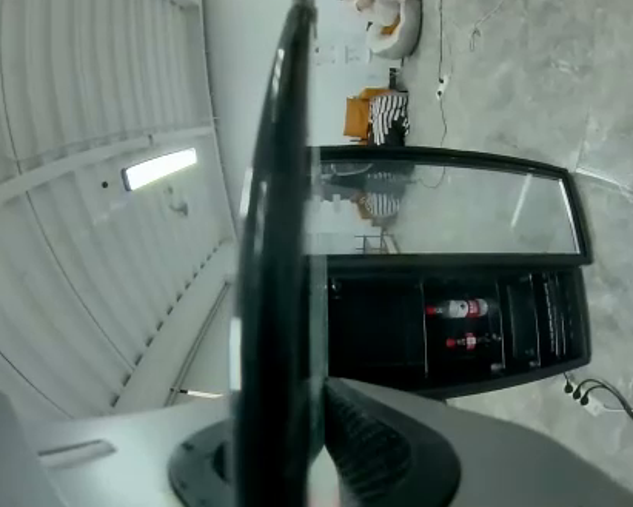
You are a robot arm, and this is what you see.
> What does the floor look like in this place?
Grey, concrete-like floor
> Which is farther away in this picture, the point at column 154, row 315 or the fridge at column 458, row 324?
the point at column 154, row 315
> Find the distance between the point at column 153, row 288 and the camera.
2.27m
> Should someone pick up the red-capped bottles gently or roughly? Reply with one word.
Gently
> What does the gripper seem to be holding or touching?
The edge of a dark panel
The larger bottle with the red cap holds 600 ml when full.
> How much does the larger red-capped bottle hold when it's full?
The larger red-capped bottle holds 600 ml when full.
